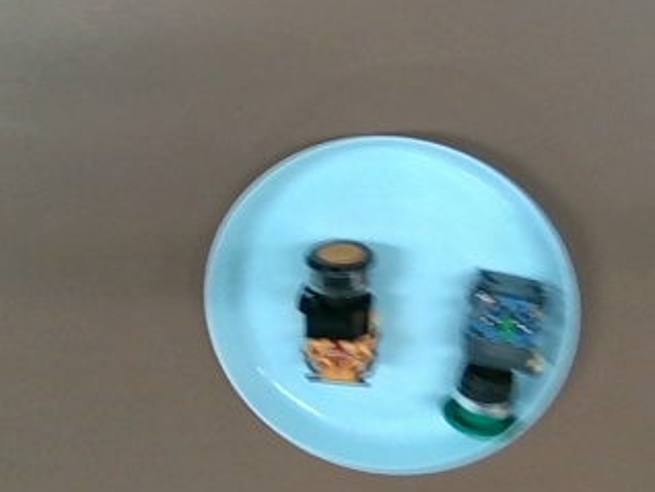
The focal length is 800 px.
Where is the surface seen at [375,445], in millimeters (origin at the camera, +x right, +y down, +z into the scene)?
(26, 109, 437)

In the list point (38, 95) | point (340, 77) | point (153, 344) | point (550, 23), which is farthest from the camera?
point (153, 344)

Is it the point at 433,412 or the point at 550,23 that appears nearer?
the point at 550,23

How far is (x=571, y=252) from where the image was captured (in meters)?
0.391

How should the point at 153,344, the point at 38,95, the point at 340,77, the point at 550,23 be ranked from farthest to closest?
1. the point at 153,344
2. the point at 38,95
3. the point at 340,77
4. the point at 550,23

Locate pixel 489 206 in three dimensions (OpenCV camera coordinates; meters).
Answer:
(0.078, -0.019, 0.384)

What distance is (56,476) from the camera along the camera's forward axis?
49.4 cm

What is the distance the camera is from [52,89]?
40.6 cm

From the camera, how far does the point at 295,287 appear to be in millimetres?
418

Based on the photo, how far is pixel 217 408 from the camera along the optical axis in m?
0.457

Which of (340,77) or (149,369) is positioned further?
(149,369)

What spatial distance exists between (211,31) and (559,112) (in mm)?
169

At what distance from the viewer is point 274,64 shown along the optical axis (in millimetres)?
383

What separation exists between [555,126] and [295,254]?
0.143 meters

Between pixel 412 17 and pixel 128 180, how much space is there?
16.8cm

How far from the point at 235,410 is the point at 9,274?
5.85 inches

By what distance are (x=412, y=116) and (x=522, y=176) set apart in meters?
0.060

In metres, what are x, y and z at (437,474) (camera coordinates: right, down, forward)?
(0.062, 0.128, 0.449)

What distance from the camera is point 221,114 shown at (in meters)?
0.395

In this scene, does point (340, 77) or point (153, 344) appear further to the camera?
point (153, 344)

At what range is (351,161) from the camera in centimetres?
38.7

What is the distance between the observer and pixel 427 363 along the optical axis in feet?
1.380

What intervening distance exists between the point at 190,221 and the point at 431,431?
17.1cm
